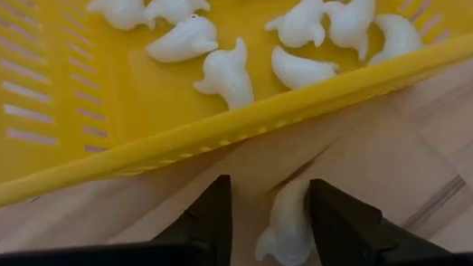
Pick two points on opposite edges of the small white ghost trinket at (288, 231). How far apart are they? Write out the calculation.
Physical size ≈ 2.9 cm
Edges: (281, 264), (301, 176)
Size in the image = √((301 − 281)² + (264 − 176)²) = 90 px
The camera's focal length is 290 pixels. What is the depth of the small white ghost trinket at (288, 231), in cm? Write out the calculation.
Distance from the camera = focal length × physical size / size in the image = 290 × 2.9 / 90 = 9.3 cm
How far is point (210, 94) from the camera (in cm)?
10.8
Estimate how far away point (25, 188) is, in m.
0.058
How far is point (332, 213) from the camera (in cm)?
8.3
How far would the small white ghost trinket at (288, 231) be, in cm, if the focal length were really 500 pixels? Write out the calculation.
Distance from the camera = focal length × physical size / size in the image = 500 × 2.9 / 90 = 16.1 cm
